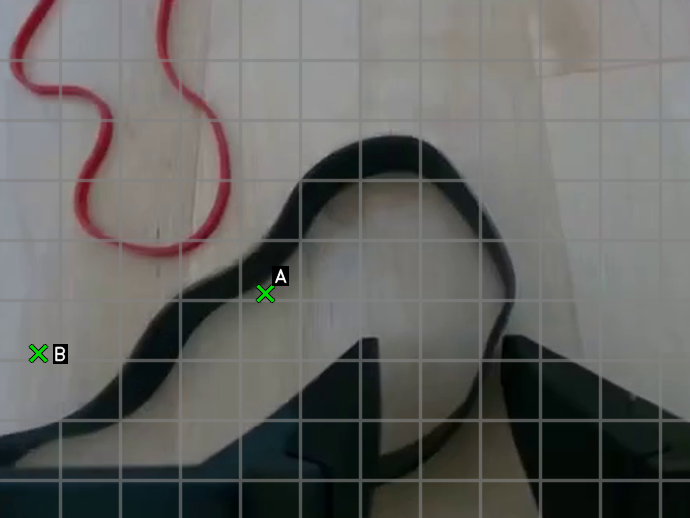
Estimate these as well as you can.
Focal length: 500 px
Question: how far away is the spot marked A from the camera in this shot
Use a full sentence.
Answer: Seen from the camera, the spot marked A lies at a depth of 12.3 centimeters.

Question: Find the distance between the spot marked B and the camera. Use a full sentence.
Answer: The image puts the spot marked B at a depth of 13.3 centimeters.

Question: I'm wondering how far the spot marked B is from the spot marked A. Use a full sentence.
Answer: The vector from the spot marked A to the spot marked B has a length of 6.1 centimeters.

